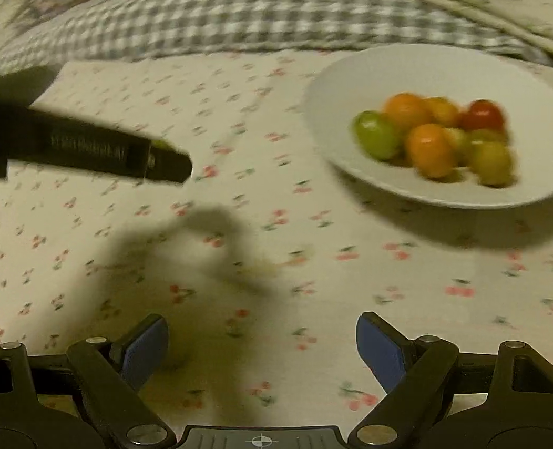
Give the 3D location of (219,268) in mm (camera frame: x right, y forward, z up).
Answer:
(-34, 234, -26)

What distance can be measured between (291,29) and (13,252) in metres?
0.375

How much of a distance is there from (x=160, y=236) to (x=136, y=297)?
5.0cm

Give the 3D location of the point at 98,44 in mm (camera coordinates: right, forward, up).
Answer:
(-276, 520, 282)

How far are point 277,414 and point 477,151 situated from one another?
185 mm

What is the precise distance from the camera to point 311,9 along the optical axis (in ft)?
1.370

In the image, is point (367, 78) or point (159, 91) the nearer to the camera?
point (367, 78)

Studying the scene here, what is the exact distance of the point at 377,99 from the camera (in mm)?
304

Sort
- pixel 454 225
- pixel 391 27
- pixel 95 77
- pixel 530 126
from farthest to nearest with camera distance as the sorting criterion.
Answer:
1. pixel 95 77
2. pixel 391 27
3. pixel 530 126
4. pixel 454 225

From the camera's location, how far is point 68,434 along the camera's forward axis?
0.168ft

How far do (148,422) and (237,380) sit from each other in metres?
0.130

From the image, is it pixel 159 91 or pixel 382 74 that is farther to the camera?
pixel 159 91

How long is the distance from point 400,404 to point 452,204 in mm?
145

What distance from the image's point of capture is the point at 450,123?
25.8cm

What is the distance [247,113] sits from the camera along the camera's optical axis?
13.65 inches

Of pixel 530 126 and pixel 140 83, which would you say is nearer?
pixel 530 126

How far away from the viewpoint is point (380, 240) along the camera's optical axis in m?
0.228

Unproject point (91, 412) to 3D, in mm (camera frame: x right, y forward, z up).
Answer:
(-36, 65, -37)

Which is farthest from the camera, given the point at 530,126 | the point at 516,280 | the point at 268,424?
the point at 530,126

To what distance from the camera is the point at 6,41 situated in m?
0.767

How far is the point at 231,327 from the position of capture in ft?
0.670

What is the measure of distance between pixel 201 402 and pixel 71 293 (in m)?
0.124

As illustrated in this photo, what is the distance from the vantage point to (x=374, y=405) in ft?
0.533
